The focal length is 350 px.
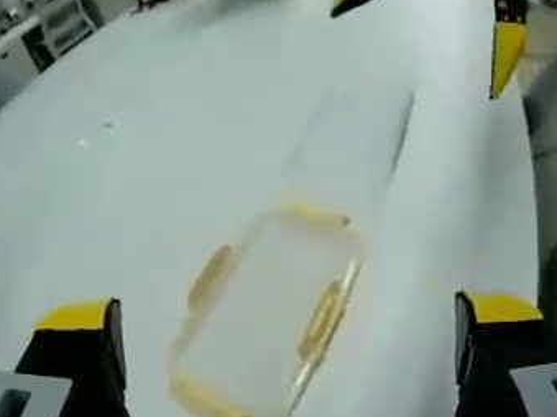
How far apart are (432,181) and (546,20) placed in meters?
2.726

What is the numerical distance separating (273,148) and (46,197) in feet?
1.124

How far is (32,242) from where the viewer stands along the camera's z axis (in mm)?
383

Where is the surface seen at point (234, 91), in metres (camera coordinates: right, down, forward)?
(-0.067, -0.171, 0.491)

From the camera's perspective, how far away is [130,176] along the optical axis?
420 mm

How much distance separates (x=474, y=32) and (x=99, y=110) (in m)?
0.677

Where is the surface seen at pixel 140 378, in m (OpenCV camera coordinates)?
(-0.115, 0.149, 0.256)

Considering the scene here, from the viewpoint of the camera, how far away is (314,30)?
1.864 feet

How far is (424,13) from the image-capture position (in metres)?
0.532

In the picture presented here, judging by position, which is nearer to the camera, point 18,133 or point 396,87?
point 396,87

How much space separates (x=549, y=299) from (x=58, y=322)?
1.100 ft

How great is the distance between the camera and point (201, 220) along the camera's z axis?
0.350 metres

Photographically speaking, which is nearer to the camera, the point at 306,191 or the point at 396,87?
the point at 306,191

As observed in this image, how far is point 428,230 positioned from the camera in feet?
0.934

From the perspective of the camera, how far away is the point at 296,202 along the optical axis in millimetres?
338

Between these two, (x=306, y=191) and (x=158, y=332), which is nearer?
(x=158, y=332)

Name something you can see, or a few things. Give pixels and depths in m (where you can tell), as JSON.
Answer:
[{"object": "white table", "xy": [133, 138], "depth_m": 0.471}, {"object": "yellow latches", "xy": [324, 319], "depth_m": 0.234}, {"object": "clear plastic food container", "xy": [265, 317]}]

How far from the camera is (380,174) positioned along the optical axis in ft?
1.096
